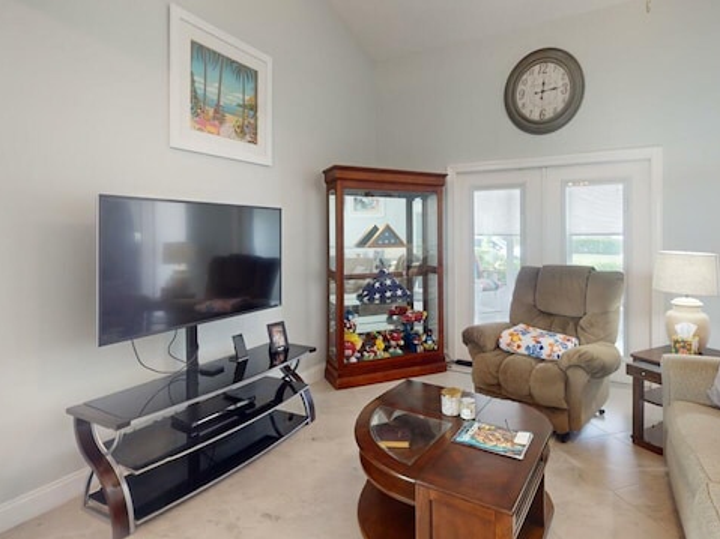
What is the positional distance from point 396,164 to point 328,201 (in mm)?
1050

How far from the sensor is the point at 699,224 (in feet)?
9.45

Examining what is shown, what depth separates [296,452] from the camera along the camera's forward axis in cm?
247

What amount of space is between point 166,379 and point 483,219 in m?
2.92

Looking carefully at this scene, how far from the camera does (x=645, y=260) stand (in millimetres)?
3102

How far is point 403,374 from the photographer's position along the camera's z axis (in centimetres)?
366

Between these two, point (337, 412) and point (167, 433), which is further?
point (337, 412)

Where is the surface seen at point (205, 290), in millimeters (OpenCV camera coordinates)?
(-858, 118, 2428)

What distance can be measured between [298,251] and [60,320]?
1738 mm

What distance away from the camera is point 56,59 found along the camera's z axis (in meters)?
2.07

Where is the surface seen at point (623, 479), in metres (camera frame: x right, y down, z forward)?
(1.34, 1.07, 1.99)

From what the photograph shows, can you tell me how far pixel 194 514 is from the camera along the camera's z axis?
196 centimetres

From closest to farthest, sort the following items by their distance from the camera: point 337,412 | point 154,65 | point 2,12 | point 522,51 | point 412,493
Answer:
1. point 412,493
2. point 2,12
3. point 154,65
4. point 337,412
5. point 522,51

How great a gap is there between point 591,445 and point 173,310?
98.0 inches

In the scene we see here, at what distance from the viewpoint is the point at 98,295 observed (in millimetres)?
1933

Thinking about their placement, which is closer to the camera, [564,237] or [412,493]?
[412,493]

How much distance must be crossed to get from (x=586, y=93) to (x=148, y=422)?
3900 millimetres

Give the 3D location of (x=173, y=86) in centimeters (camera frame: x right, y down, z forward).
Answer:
(-107, -107, 254)

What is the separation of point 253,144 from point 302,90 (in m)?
0.81

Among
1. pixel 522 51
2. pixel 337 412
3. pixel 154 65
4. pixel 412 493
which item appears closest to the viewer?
pixel 412 493

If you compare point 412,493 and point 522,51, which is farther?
point 522,51

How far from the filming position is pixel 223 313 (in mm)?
2553

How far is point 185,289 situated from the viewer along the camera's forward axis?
2316 mm
